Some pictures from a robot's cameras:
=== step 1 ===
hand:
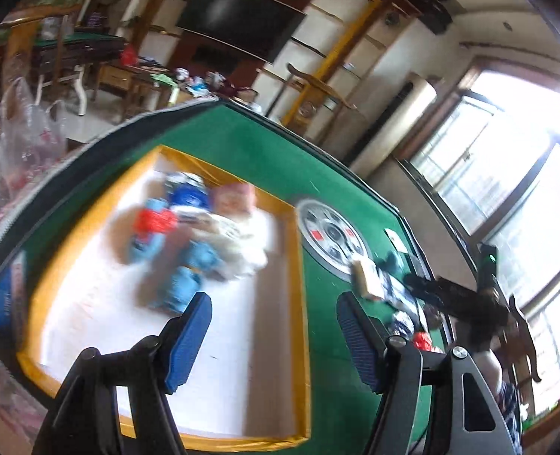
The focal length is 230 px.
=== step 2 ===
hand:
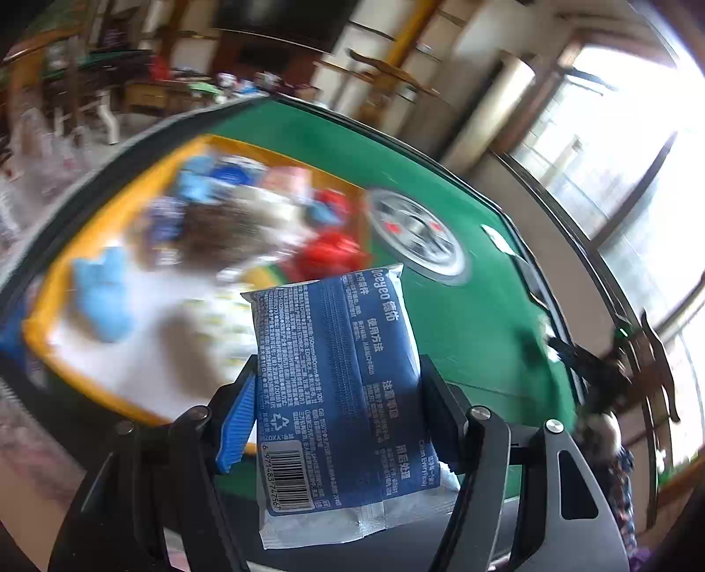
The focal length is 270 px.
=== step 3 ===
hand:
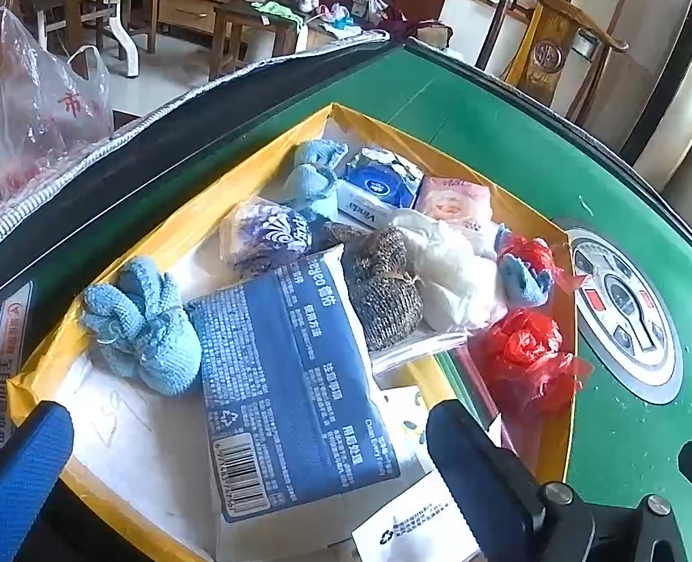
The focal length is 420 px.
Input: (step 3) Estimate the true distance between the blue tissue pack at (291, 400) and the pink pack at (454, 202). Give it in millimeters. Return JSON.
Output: {"result_mm": 196}
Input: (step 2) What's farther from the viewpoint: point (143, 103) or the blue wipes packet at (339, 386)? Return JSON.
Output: {"result": "point (143, 103)"}
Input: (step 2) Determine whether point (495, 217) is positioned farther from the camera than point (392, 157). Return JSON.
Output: {"result": true}
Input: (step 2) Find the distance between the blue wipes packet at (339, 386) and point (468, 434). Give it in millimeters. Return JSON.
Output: {"result_mm": 53}
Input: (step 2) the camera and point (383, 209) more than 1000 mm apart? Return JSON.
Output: {"result": false}
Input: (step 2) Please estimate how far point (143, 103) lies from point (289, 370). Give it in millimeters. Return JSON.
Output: {"result_mm": 2875}
